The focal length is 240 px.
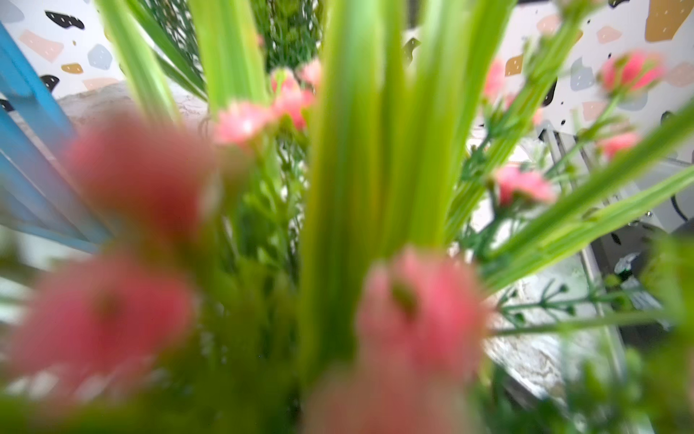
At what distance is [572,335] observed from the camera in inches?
6.92

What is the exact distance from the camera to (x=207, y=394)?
8.4 cm

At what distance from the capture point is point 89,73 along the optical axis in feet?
1.378

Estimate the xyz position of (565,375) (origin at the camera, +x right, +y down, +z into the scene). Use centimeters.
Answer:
(14.3, 9.0, 15.6)

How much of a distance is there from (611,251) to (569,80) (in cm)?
27.5

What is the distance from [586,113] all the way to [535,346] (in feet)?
1.309

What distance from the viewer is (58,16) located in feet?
1.227

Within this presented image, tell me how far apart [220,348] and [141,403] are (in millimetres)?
17

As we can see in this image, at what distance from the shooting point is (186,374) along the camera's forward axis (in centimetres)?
4.8

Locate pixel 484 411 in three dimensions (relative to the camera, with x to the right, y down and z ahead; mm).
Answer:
(47, 58, 80)

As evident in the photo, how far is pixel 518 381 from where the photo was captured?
15.4cm

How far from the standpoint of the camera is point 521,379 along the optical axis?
15.5 centimetres

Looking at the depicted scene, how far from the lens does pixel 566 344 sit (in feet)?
0.562

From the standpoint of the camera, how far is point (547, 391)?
15.1 cm

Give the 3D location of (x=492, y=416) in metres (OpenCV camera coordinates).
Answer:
(0.049, 0.058, 0.079)
